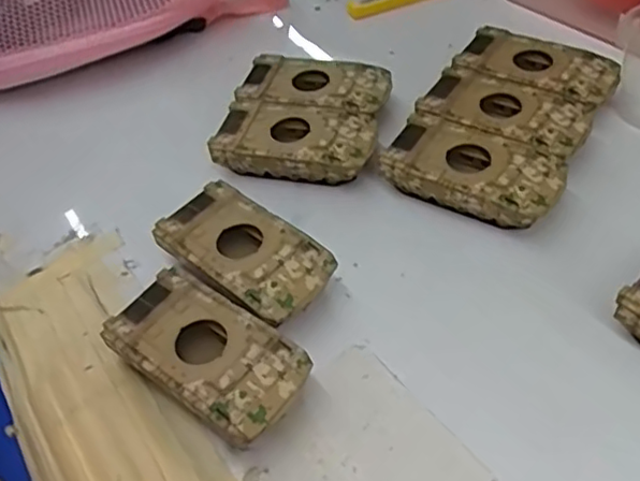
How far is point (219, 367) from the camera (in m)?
0.301
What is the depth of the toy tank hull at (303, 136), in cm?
41.0
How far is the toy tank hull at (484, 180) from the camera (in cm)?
37.7
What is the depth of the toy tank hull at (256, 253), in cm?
35.2
